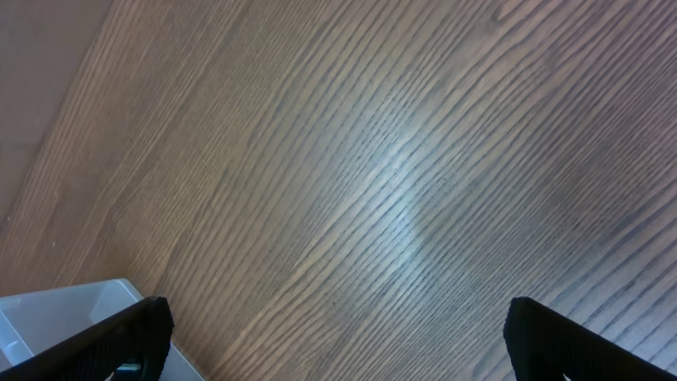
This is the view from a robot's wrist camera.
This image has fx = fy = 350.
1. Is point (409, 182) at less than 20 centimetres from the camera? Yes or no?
No.
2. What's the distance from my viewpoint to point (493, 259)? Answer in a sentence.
Point (493, 259) lies at roughly 27.3 centimetres from the camera.
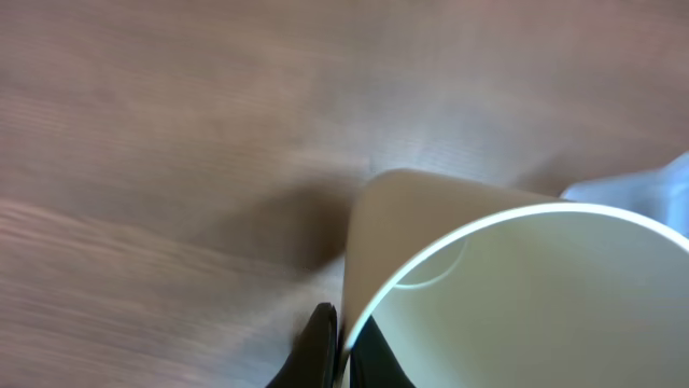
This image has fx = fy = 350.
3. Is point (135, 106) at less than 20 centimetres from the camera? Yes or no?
No.
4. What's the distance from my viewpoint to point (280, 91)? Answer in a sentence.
Point (280, 91) lies at roughly 35.2 centimetres from the camera.
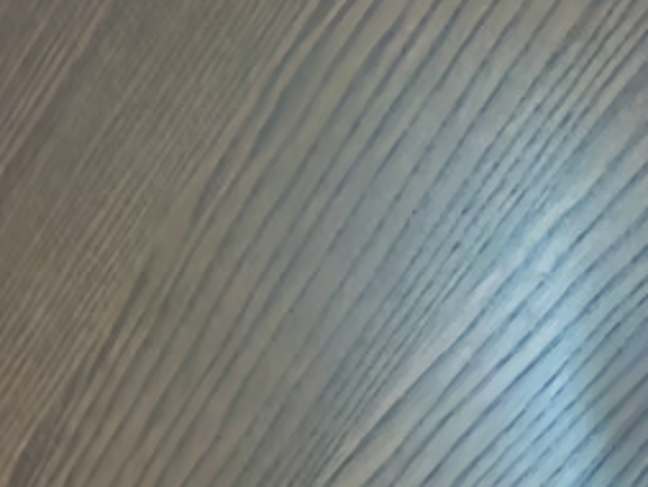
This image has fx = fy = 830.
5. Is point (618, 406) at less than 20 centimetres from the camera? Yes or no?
No.
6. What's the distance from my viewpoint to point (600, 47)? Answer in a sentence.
Point (600, 47) lies at roughly 28.9 centimetres from the camera.
